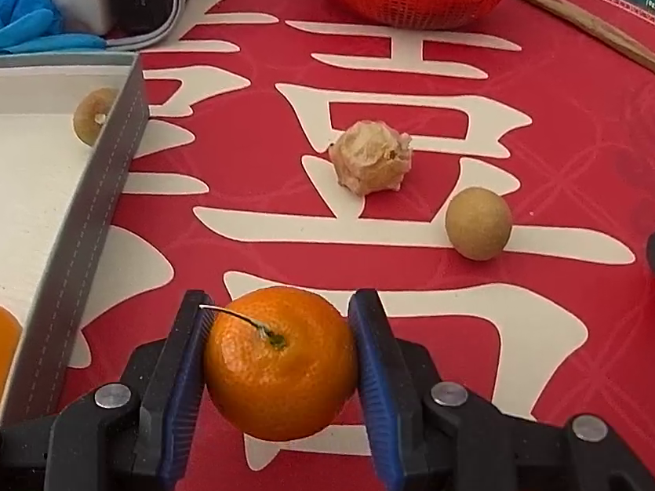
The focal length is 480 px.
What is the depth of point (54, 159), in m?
0.204
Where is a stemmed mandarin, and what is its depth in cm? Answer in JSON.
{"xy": [282, 366], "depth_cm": 9.1}
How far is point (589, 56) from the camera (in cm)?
27.6
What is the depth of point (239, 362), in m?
0.092
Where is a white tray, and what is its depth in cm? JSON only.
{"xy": [103, 165], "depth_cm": 16.9}
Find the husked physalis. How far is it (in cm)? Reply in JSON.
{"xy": [369, 158], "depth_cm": 17.7}
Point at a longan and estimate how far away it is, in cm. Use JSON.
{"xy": [478, 222], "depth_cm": 15.6}
